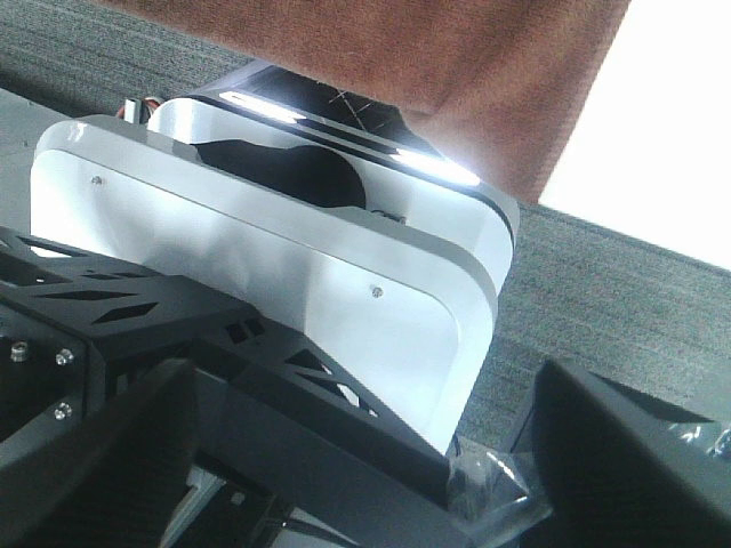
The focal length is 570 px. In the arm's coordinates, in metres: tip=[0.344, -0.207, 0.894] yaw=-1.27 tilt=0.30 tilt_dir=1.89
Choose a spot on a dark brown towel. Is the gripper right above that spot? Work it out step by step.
Dark brown towel: pixel (488, 79)
Going straight down, the gripper lands at: (457, 211)
Gap right in the image ≈ 0.008 m
Gap up in the image ≈ 0.056 m
Image right, in the arm's axes = (cos(yaw), sin(yaw)) = (cos(-1.27), sin(-1.27)) = (0.296, -0.955)
Image up, in the arm's axes = (-sin(yaw), cos(yaw)) = (0.955, 0.296)
Move = gap right · image right + gap up · image up = 0.008 · (0.296, -0.955) + 0.056 · (0.955, 0.296) = (0.056, 0.009) m
Goal = tip + move = (0.344, -0.207) + (0.056, 0.009) = (0.400, -0.198) m
Distance to move = √(0.056² + 0.009²) = 0.057 m
Lined up (within 0.02 m)? 0.057 ≥ 0.02, so no
